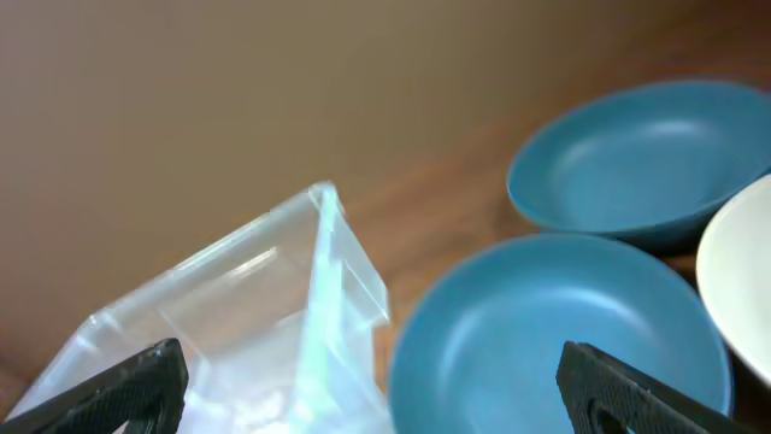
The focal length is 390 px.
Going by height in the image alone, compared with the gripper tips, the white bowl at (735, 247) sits higher.
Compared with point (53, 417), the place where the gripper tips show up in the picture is higher.
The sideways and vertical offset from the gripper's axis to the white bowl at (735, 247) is 21 centimetres to the right and 4 centimetres down.
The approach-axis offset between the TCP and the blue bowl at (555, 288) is 18 centimetres.
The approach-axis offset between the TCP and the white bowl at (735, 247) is 13 centimetres.
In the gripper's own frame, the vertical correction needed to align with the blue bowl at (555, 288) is 11 centimetres down.
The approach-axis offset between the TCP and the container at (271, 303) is 31 centimetres.
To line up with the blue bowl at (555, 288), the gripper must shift right.
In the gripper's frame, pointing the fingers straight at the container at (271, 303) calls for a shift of 13 centimetres to the left and 22 centimetres down.
